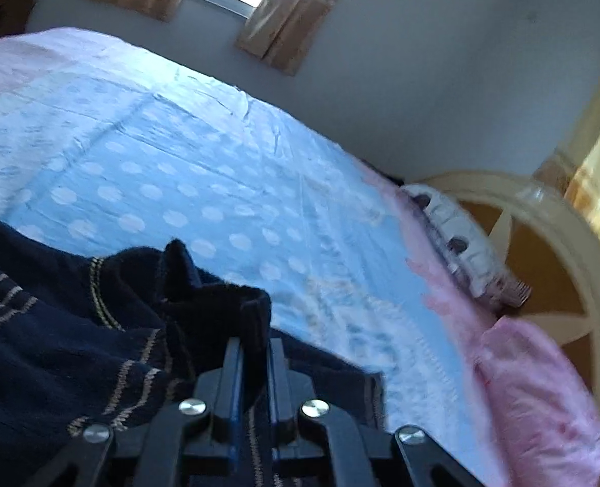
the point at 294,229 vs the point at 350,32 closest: the point at 294,229
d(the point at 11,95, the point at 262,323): 21.1 inches
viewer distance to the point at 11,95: 11.5 inches
